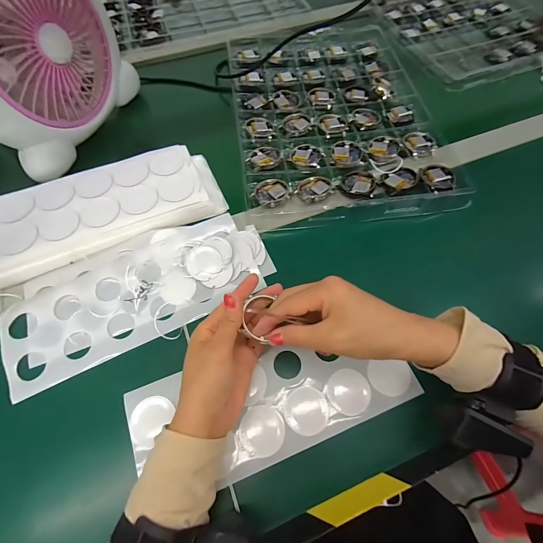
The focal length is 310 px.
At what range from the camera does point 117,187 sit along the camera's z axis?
380mm

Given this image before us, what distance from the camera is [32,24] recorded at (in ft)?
1.174

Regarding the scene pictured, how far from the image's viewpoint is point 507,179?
1.762ft

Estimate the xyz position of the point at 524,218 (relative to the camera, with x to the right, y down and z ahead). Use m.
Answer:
(0.425, -0.089, 0.518)

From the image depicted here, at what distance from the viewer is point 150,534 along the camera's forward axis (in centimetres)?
20.8

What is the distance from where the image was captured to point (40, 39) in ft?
1.175

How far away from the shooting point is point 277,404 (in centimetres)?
30.3

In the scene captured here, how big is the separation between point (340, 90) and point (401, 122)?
0.394 feet

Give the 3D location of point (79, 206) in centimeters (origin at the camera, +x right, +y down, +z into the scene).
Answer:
(-23.0, -7.8, 36.9)

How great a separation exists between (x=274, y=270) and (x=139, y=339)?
0.550 feet

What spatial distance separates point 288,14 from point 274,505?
83.7 centimetres

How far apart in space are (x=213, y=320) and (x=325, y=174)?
26.2cm

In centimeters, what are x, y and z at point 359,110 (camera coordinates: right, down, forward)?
(14.2, -25.9, 49.4)

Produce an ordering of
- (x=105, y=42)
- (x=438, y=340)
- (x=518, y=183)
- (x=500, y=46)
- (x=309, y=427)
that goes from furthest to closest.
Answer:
(x=500, y=46)
(x=518, y=183)
(x=105, y=42)
(x=309, y=427)
(x=438, y=340)

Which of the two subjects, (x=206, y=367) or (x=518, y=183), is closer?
(x=206, y=367)

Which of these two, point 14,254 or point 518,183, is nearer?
point 14,254

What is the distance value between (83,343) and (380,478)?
32.2cm

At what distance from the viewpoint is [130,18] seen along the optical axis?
2.050ft

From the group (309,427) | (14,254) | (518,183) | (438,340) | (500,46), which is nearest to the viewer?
(438,340)

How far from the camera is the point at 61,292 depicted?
35.0 centimetres

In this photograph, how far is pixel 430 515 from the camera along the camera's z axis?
0.372 metres

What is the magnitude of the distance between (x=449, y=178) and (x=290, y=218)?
0.738 feet

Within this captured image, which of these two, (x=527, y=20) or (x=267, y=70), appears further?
(x=527, y=20)
